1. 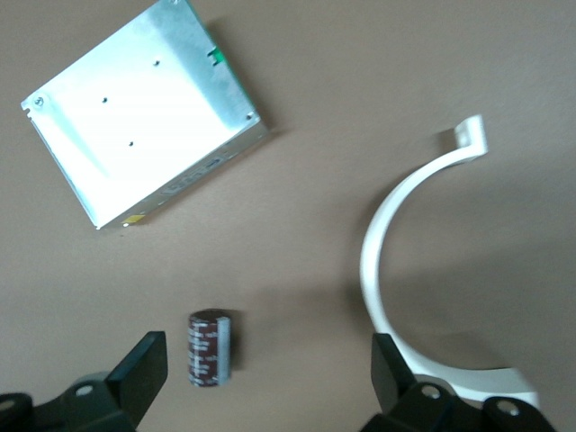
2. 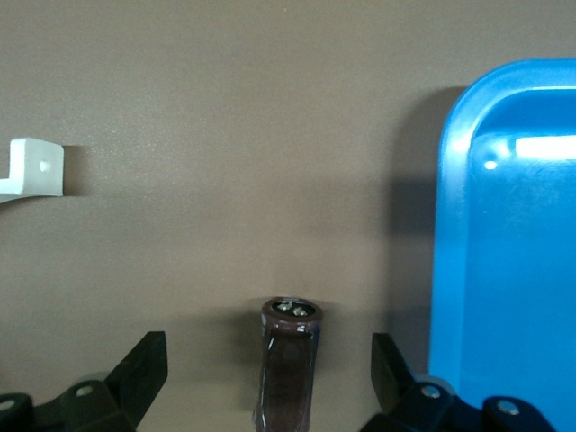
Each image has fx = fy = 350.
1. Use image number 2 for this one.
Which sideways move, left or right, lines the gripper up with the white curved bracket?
Left.
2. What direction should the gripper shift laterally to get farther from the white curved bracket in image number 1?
Left.
